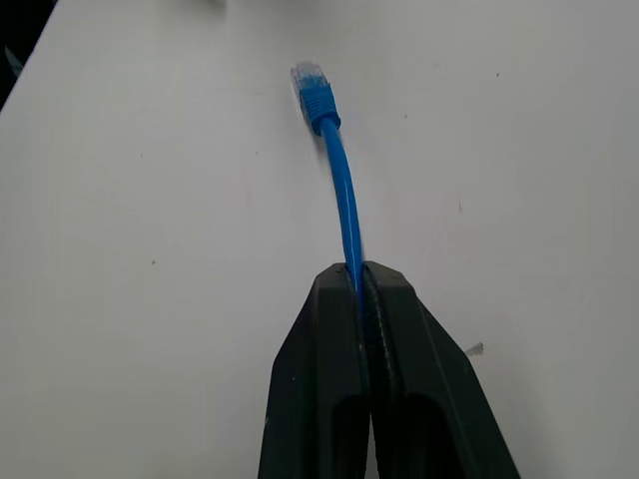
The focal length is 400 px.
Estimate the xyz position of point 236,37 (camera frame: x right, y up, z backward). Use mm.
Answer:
(-35, 90, -175)

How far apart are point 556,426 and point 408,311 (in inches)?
2.48

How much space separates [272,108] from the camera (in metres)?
0.152

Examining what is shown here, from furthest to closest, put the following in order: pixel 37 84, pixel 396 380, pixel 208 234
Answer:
pixel 37 84
pixel 208 234
pixel 396 380

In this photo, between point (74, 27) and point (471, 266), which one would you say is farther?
point (74, 27)

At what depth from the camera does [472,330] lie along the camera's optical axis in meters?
0.110

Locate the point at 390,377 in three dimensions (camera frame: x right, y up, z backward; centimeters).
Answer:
(1.2, -2.2, -6.3)

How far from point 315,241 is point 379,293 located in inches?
1.87

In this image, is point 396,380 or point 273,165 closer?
point 396,380

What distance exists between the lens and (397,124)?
14.6 centimetres

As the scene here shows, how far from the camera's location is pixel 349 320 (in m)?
0.071

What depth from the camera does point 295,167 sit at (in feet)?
0.447

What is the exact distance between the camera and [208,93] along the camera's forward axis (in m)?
0.157

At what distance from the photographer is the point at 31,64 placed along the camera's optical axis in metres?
0.169

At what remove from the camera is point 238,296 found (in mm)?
114

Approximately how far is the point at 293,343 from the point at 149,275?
0.221 feet

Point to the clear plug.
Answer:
[307, 74]
